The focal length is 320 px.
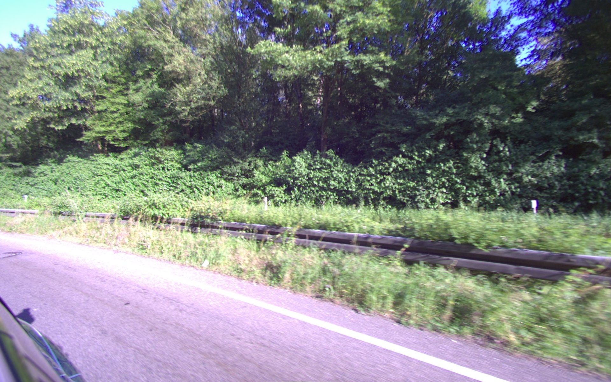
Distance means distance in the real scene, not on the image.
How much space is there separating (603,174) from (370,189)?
355 inches

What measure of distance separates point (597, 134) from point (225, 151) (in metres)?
21.6

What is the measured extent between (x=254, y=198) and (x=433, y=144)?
41.5 feet

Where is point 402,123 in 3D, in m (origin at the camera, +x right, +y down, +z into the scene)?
(5.98, -3.82, 18.62)

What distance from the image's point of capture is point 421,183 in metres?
14.8

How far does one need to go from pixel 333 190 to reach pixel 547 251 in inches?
601

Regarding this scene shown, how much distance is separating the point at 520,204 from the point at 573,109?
15.8 feet

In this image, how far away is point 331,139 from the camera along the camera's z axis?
81.3 ft

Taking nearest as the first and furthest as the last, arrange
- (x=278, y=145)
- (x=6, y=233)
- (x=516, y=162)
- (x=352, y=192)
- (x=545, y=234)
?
(x=545, y=234), (x=6, y=233), (x=516, y=162), (x=352, y=192), (x=278, y=145)

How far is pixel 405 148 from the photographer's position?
1564cm

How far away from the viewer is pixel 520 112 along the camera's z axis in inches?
582

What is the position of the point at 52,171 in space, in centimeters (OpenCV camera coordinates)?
(-3059, -225, 3906)

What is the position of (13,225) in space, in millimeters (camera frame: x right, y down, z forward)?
(-10754, 1280, 11876)

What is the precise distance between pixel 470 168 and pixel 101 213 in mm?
14373

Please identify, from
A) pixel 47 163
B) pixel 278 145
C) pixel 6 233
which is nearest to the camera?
pixel 6 233

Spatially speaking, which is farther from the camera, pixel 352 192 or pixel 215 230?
pixel 352 192

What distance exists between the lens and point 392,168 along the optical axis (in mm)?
15803

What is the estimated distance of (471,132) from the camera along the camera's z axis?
48.6ft

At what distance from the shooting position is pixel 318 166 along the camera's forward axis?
64.2 feet

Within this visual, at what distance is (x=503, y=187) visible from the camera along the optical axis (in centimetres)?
1263

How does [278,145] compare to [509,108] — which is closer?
[509,108]

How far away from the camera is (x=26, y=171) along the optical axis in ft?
124

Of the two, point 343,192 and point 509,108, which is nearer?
point 509,108
